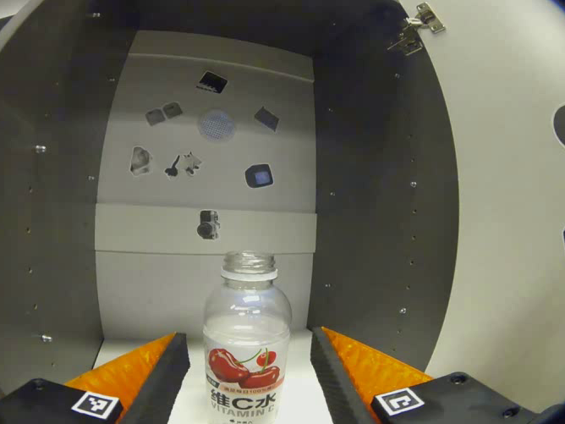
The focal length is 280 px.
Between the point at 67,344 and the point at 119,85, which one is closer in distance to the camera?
the point at 67,344

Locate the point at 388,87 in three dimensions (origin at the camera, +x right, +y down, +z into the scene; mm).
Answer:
(152, -191, 317)

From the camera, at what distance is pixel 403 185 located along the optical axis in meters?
0.302

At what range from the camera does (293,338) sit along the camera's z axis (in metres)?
0.420

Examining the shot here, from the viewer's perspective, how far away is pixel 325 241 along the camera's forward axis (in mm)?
439

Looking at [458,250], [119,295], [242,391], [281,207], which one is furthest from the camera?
[281,207]

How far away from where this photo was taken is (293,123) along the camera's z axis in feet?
1.553

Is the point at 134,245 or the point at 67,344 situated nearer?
the point at 67,344

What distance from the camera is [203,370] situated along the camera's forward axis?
11.58 inches

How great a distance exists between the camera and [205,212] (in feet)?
1.272

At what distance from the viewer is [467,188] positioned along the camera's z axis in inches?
8.49

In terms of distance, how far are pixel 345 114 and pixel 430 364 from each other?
412 millimetres

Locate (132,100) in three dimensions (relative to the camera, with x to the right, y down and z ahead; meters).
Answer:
(-0.236, -0.208, 0.353)

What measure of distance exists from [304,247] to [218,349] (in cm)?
30.6

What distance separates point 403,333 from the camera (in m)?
0.268

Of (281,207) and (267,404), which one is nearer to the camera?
(267,404)

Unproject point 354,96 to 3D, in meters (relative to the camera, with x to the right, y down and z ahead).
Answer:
(0.120, -0.206, 0.384)

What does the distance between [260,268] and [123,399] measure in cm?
13.1

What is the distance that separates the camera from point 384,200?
0.330 m

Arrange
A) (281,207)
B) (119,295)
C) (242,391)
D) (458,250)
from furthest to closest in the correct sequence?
(281,207), (119,295), (458,250), (242,391)

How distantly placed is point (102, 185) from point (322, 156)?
1.197ft

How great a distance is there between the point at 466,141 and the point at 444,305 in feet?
0.599

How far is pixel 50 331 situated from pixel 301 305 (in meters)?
0.388
